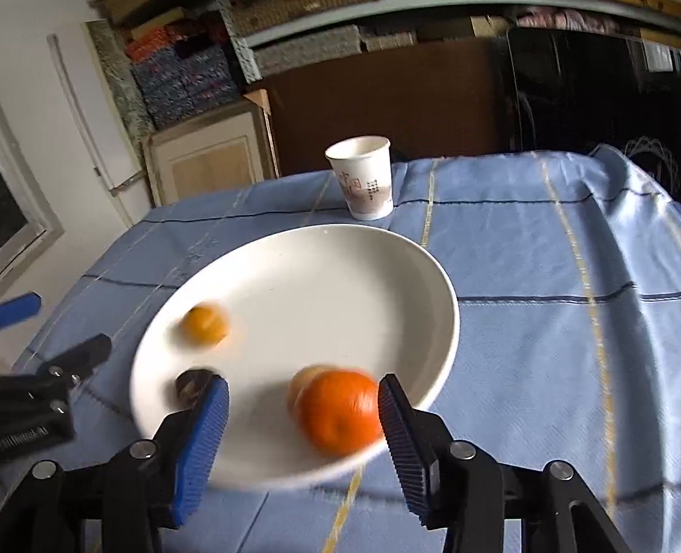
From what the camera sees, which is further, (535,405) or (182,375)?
(182,375)

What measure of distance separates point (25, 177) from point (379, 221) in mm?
1400

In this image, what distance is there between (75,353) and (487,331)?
271mm

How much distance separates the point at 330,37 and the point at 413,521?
1309 mm

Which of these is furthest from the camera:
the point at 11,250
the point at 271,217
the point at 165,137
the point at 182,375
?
the point at 165,137

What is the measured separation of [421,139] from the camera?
1125 mm

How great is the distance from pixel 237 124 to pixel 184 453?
4.369 ft

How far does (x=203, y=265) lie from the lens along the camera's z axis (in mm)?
420

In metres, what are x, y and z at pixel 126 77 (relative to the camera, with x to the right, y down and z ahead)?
(-0.972, -0.959, 1.234)

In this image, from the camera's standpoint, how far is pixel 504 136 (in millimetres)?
1026

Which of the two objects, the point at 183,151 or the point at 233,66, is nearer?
the point at 233,66

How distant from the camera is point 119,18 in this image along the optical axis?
1.030 metres

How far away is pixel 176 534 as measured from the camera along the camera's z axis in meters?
0.163

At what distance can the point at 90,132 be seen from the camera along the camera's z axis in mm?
1124

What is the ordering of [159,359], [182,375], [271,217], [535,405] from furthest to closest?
1. [271,217]
2. [159,359]
3. [182,375]
4. [535,405]

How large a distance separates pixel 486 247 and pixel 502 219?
0.058 metres

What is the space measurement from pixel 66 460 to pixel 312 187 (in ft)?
1.550

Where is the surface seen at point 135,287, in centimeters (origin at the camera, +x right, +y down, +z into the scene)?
(-27.8, 1.2, 42.4)

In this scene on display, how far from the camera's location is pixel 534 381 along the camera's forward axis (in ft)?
0.665

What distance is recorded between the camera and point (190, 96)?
1.302 m

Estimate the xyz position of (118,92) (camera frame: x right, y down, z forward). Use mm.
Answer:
(-986, -868, 1218)

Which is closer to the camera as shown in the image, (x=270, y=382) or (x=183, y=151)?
(x=270, y=382)

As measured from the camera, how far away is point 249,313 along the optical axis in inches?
12.43
